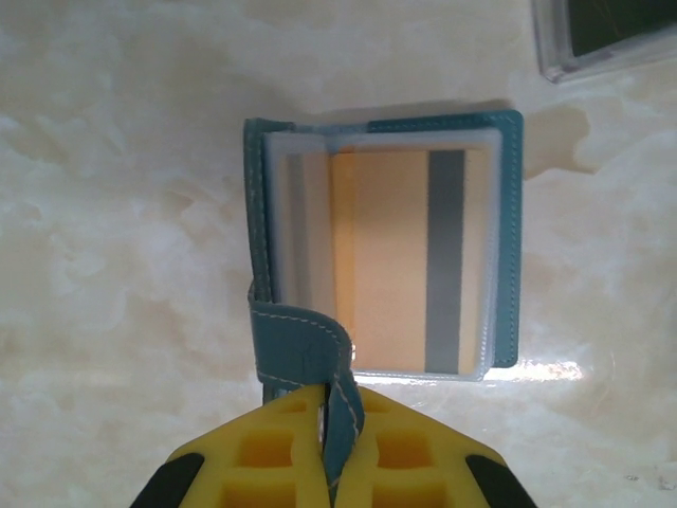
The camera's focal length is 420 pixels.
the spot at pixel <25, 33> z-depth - 16.6 centimeters
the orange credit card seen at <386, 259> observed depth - 15.8 centimeters
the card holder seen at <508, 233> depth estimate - 16.4 centimeters
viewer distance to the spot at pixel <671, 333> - 17.5 centimeters
